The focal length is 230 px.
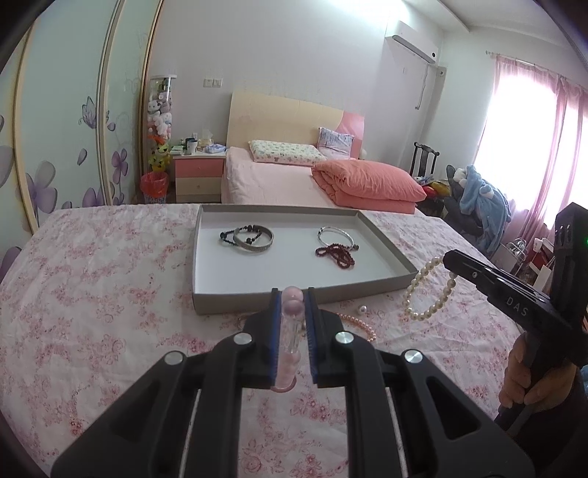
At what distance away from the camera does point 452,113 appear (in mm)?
2072

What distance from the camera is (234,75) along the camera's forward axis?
167.3 cm

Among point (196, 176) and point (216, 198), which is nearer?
point (196, 176)

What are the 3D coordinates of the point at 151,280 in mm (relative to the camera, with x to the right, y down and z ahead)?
(-186, 53, 252)

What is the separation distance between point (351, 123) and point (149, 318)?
2.598 meters

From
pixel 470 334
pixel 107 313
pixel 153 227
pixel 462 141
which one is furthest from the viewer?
pixel 462 141

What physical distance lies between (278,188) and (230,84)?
4.224ft

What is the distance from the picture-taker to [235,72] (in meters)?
1.658

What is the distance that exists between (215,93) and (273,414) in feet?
7.584

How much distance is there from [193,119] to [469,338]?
7.796 feet

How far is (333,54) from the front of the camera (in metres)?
1.766

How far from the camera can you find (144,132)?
5.257ft

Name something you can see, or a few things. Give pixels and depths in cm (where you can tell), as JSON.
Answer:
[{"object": "pearl bracelet", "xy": [430, 291]}, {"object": "tray", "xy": [288, 270], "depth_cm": 32.5}, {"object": "bedspread", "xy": [92, 294]}]

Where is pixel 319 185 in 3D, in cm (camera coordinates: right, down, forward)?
(18.7, -39.4, 158.4)

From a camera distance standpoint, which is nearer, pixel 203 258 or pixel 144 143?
pixel 203 258

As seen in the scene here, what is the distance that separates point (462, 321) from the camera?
0.283m

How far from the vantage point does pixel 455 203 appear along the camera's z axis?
1.759 m

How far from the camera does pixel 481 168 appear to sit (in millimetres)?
1878
